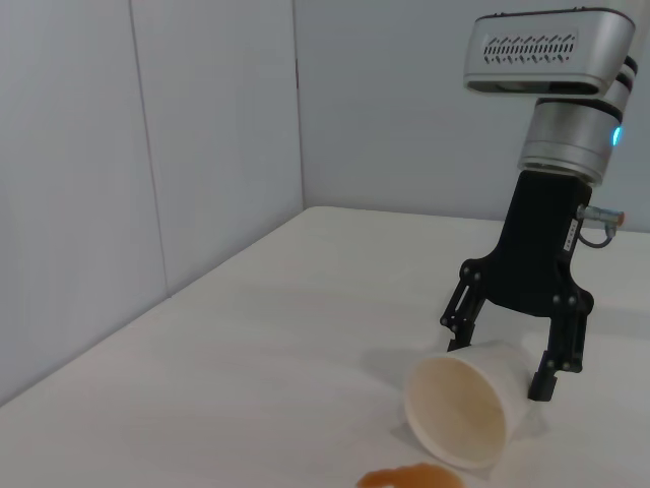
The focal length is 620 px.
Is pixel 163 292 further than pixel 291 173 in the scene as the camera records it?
No

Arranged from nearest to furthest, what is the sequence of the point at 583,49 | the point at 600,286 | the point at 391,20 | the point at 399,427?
the point at 583,49
the point at 399,427
the point at 600,286
the point at 391,20

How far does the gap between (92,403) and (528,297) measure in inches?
12.97

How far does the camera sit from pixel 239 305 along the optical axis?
25.25 inches

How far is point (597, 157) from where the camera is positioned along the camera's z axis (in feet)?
1.284

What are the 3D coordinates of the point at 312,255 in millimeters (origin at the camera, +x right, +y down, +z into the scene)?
(-8, 12, 776)

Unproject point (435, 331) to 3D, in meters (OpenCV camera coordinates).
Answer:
(0.109, 0.080, 0.579)

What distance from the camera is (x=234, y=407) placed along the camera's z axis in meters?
0.468

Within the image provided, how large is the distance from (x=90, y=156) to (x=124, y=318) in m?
0.162

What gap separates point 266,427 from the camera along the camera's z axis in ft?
1.458

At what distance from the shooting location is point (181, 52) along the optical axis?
2.135 ft

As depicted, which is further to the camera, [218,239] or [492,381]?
[218,239]

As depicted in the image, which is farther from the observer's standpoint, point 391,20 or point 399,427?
point 391,20

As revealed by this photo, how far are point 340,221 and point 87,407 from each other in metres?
0.516

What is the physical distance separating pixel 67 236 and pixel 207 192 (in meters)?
0.222

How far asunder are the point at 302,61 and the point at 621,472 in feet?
2.300

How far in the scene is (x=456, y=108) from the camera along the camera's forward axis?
0.865 metres

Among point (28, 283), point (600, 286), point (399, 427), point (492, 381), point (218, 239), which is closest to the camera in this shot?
point (492, 381)

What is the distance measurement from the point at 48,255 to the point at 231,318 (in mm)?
181

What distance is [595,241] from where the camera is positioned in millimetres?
811

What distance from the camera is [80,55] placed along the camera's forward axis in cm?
52.2

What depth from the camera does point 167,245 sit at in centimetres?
66.1

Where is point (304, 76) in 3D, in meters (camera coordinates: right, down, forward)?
(-0.021, -0.253, 0.925)
